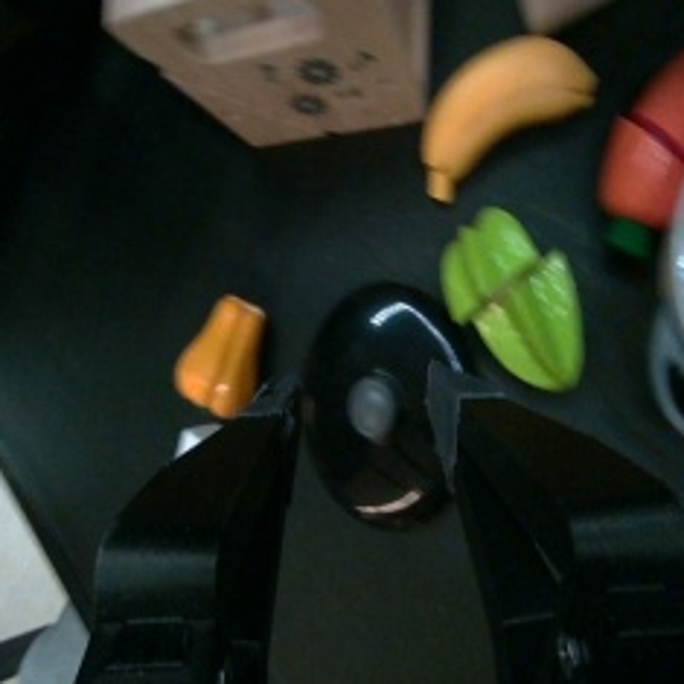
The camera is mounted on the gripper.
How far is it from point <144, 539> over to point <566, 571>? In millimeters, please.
roughly 68 mm
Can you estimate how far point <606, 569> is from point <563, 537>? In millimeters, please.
Looks like 7 mm.
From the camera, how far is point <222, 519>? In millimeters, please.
I'd estimate 75 mm.
